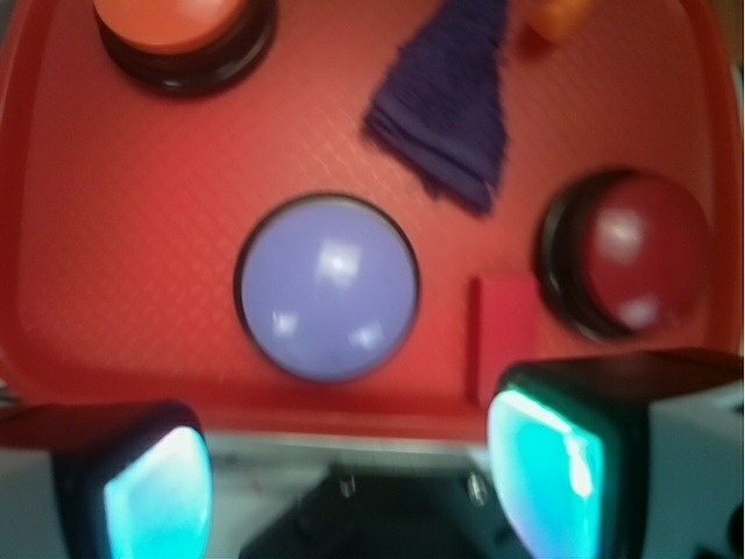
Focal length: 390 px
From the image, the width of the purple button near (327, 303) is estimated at 7 centimeters.
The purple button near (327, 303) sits 15 centimeters from the camera.
